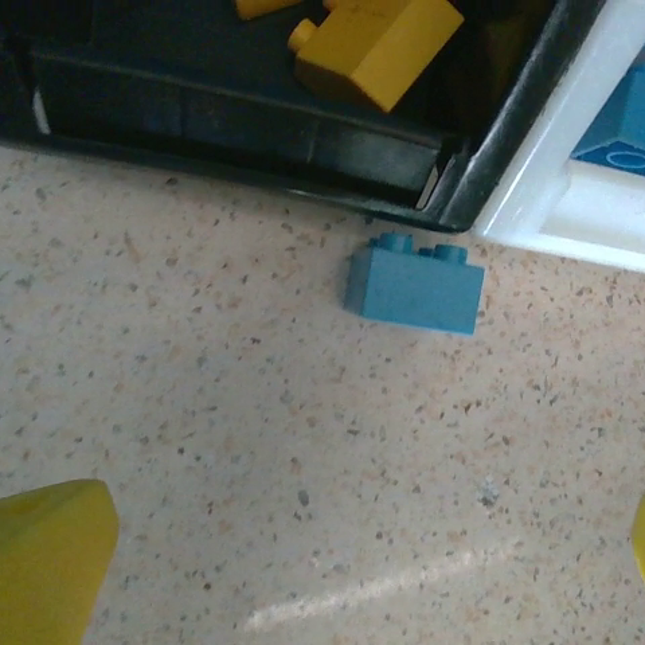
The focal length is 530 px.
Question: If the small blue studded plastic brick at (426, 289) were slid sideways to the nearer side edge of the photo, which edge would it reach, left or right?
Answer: right

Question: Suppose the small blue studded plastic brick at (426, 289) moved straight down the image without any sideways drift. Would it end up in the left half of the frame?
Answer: no

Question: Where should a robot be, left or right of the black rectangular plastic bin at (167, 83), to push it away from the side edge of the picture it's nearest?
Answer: left

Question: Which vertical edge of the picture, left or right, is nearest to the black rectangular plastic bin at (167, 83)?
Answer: left

